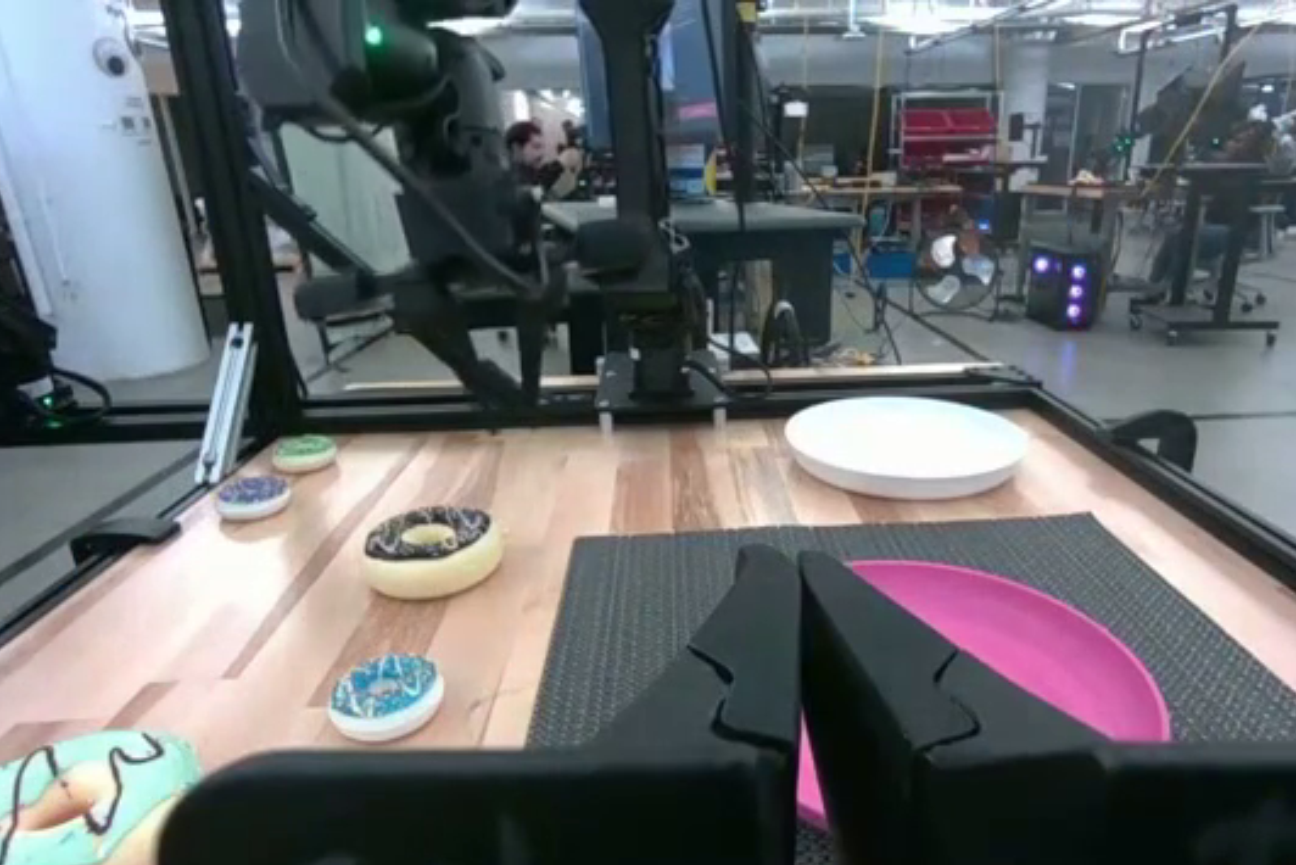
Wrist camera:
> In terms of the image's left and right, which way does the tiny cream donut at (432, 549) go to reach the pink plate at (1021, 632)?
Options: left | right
right
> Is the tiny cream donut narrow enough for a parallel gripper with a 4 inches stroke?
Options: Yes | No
Yes
